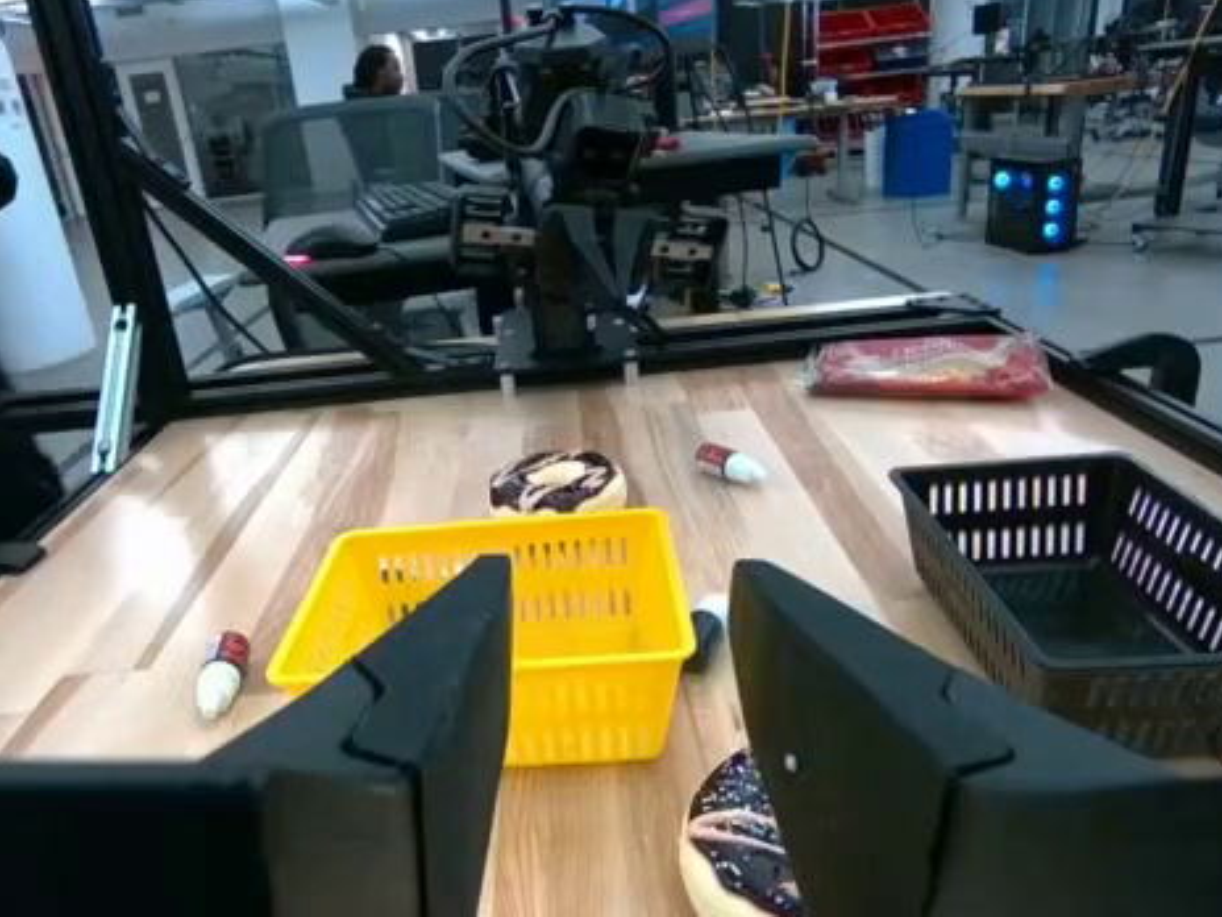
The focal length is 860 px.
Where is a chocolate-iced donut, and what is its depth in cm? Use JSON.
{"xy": [551, 483], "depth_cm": 49.4}
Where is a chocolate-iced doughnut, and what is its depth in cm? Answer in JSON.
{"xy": [733, 860], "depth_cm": 24.5}
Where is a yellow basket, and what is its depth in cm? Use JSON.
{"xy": [609, 681], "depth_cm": 29.1}
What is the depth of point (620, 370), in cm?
74.9
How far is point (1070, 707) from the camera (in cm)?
27.8
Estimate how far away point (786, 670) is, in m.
0.087
